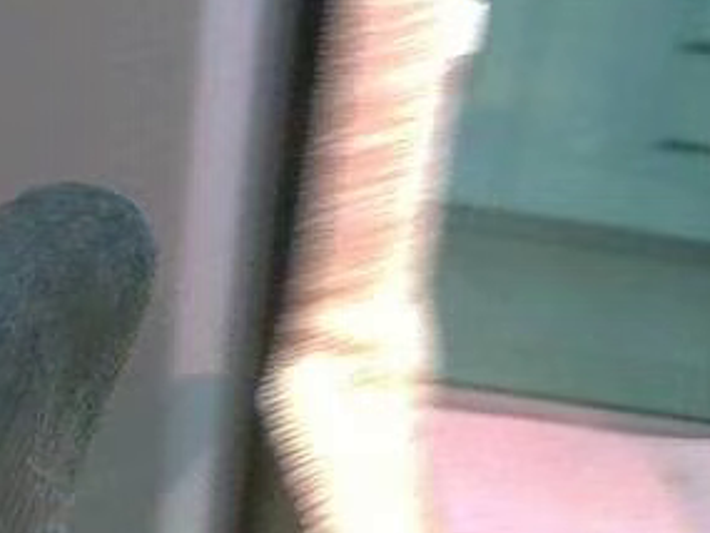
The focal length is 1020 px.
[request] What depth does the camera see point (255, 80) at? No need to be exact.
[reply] Approximately 8 inches.
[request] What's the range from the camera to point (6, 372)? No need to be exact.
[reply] Approximately 3 inches.
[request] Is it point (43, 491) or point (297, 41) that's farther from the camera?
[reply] Point (297, 41).
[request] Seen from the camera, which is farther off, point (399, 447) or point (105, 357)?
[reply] Point (399, 447).
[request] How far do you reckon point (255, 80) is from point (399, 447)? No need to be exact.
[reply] Approximately 3 inches.
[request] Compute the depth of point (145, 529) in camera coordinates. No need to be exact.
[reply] Approximately 10 inches.
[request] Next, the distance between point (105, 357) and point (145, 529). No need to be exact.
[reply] Approximately 7 inches.
